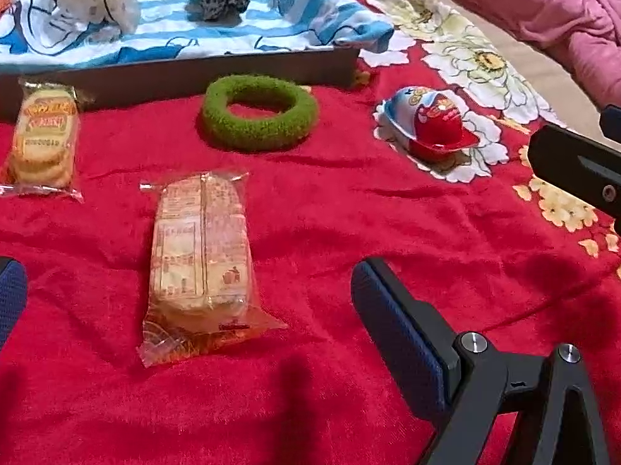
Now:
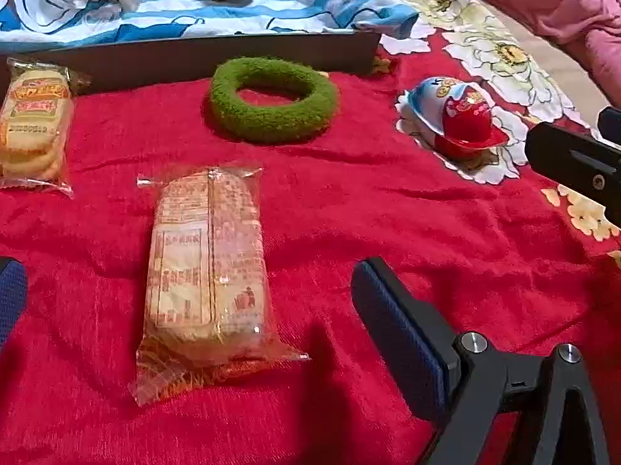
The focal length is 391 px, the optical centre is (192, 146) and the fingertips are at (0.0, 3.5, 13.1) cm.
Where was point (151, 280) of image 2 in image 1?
[154, 264]
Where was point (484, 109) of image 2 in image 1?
[454, 114]
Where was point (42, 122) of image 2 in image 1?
[54, 136]
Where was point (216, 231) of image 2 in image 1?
[207, 224]
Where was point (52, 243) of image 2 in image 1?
[65, 242]
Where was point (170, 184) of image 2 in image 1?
[168, 187]
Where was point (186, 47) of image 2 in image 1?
[180, 67]
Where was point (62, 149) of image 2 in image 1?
[72, 160]
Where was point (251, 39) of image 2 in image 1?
[239, 58]
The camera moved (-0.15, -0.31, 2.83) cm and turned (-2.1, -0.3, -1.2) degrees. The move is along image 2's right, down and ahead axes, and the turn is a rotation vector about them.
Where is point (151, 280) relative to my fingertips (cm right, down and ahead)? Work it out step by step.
In image 1: (154, 264)
Lens distortion: small
Corrected for the turn = (154, 264) rotated by (2.1, 0.3, 1.2) degrees = (154, 248)
Shift in y = 248 - 280 = -32 px
Pixels from centre = 248 - 146 = 102 px
Depth = (focal length · move down - pixels from centre · move ahead) / shift = (391 · (-0.31) - 102 · 2.83) / (-32) = (-121.21 - 288.66) / (-32) = -409.87 / (-32) = 12.8 cm
Right of the camera ≈ -1.4 cm
Down from the camera ≈ 4.6 cm
Offset = (right, down, depth) - fingertips = (-1.4, 4.6, 12.8) - (0.0, 3.5, 13.1) = (-1.4, 1.1, -0.3) cm
Between the fingers? maybe
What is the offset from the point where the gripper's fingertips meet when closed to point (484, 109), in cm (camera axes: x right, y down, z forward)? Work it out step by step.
In image 1: (454, 114)
Lens distortion: too large to triangulate
Estimated depth ≈ 19.1 cm
Right of the camera ≈ 18.0 cm
Down from the camera ≈ -2.3 cm
Offset = (right, down, depth) - fingertips = (18.0, -2.3, 19.1) - (0.0, 3.5, 13.1) = (18.0, -5.8, 6.0) cm
Between the fingers? no
